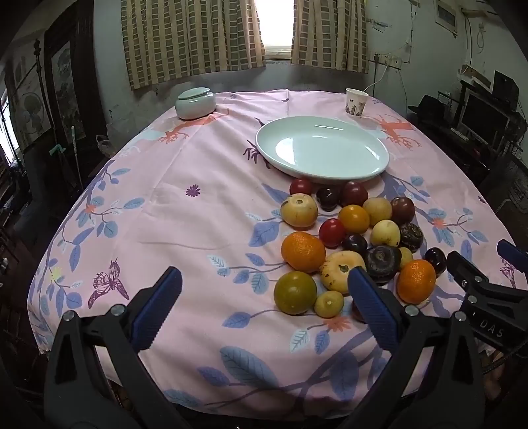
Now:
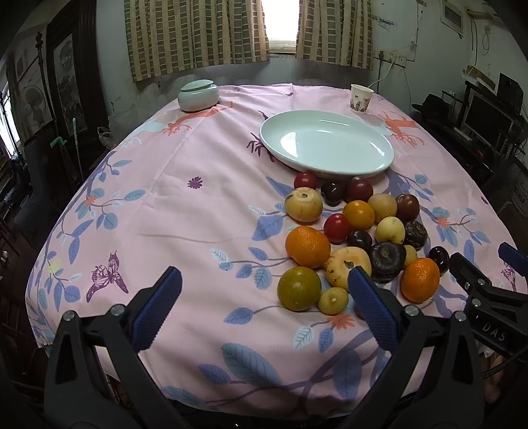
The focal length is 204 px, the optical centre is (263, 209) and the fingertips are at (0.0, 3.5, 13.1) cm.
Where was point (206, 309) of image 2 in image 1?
[204, 314]
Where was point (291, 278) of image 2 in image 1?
[287, 282]
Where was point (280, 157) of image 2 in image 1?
[276, 164]
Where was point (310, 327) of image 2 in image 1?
[306, 329]
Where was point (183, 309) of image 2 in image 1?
[183, 313]
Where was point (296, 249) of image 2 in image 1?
[292, 254]
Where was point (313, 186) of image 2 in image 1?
[308, 192]
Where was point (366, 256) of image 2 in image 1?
[361, 259]
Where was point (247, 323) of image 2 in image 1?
[245, 327]
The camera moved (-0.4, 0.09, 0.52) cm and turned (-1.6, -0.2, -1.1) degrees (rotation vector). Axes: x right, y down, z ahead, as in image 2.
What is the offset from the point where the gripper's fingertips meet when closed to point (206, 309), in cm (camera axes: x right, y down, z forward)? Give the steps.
Same point in image 1: (204, 314)
Lens distortion: too large to triangulate
Estimated depth ≈ 16.5 cm
Right of the camera ≈ -5.3 cm
Down from the camera ≈ 9.2 cm
From the fingertips = (right, down, depth) − fingertips = (-5.3, 9.2, 16.5) − (0.0, 3.5, 13.1) = (-5.3, 5.7, 3.4) cm
If I closed now, would that point be between the fingertips? no
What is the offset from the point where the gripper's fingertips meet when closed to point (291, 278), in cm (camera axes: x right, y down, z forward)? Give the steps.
Same point in image 1: (287, 282)
Lens distortion: small
Without the rotation = (287, 282) rotated by (1.6, 0.2, 1.1) degrees = (286, 276)
Parallax in x = 286 − 291 = -5 px, too small to triangulate
Estimated depth ≈ 16.0 cm
Right of the camera ≈ 2.3 cm
Down from the camera ≈ 5.7 cm
From the fingertips = (right, down, depth) − fingertips = (2.3, 5.7, 16.0) − (0.0, 3.5, 13.1) = (2.3, 2.2, 2.9) cm
If I closed now, would that point be between the fingertips? no
